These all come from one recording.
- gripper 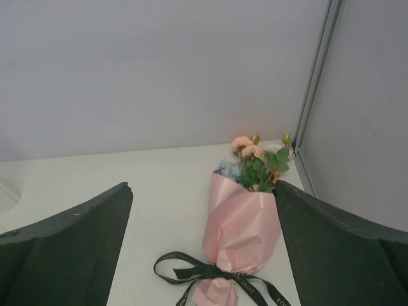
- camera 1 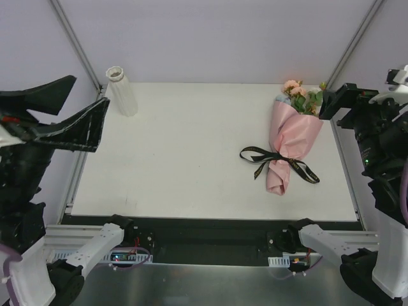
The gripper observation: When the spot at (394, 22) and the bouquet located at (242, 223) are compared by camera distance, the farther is the bouquet located at (242, 223).
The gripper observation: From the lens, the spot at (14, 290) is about sixty-one millimetres away.
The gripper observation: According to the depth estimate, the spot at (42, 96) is seven hundred forty-seven millimetres from the camera.
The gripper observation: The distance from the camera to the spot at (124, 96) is seven hundred fifty-four millimetres.
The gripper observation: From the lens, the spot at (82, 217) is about ninety-one millimetres away.
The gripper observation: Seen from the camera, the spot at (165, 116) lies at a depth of eight hundred sixteen millimetres.
